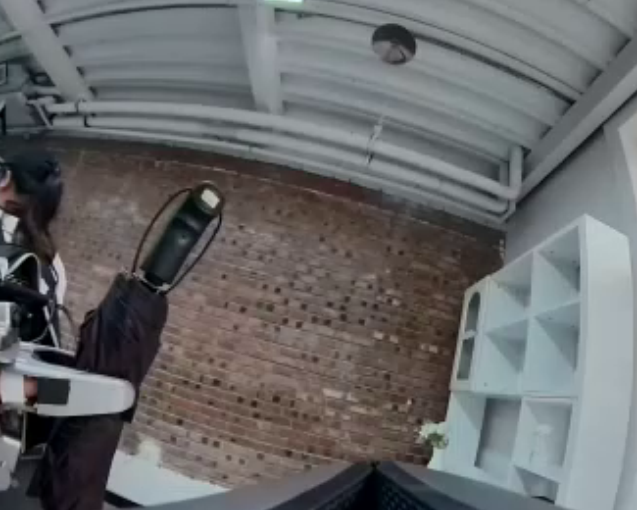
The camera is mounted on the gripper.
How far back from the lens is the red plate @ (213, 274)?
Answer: I can't answer that: there isn't a red plate in the photo.
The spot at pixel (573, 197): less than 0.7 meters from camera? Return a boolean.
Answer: false
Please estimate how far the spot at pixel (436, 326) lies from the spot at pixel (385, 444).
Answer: about 0.78 meters
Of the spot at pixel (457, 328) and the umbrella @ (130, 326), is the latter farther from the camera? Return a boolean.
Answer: false
